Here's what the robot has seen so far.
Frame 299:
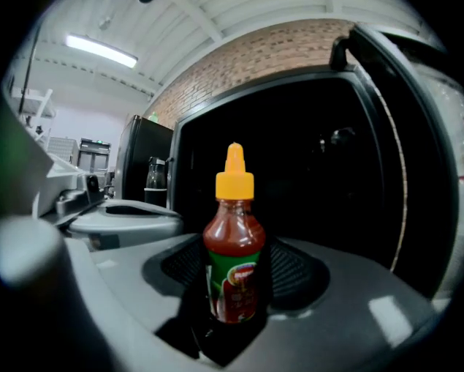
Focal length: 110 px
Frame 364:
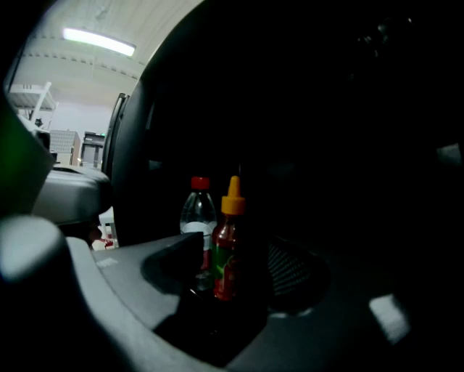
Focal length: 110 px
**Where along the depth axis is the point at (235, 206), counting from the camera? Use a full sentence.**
The distance from the camera to the point at (235, 206) comes out to 12.4 cm.

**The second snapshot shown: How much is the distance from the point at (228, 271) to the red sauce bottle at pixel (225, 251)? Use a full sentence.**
Measured point to point, the point at (228, 271) and the red sauce bottle at pixel (225, 251) are 2.8 cm apart.

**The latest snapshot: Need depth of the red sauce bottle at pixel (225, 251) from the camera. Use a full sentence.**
The red sauce bottle at pixel (225, 251) lies at roughly 11.3 cm from the camera.

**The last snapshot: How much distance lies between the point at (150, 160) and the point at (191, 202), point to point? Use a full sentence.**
A string stretched from the point at (150, 160) to the point at (191, 202) would measure 9.3 cm.

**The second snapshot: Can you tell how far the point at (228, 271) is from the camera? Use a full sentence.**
Seen from the camera, the point at (228, 271) lies at a depth of 11.0 cm.

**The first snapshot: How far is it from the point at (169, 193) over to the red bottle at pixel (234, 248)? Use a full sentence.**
Between the point at (169, 193) and the red bottle at pixel (234, 248), the distance is 20.8 cm.

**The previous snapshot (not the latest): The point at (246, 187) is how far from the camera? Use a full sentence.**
Relative to the camera, the point at (246, 187) sits at a depth of 7.8 cm.

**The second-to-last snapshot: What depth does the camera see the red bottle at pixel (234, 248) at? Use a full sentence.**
The z-distance from the camera to the red bottle at pixel (234, 248) is 6.7 cm.

